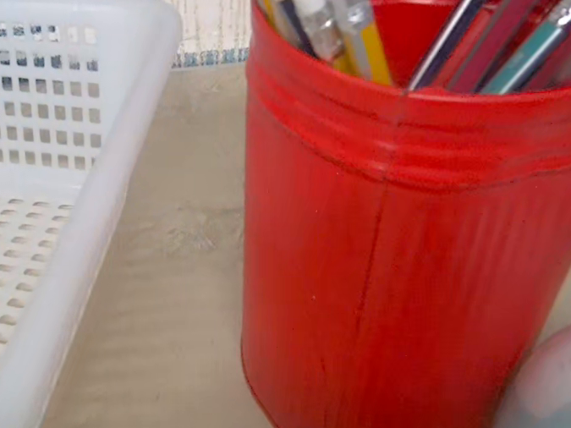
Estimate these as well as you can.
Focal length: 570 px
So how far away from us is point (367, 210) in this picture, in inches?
6.1 in
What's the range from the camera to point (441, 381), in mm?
193 mm
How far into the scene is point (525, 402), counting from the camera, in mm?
190 mm
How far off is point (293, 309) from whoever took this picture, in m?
0.190 m
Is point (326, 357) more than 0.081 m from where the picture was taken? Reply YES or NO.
YES
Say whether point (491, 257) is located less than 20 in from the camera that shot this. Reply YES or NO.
YES
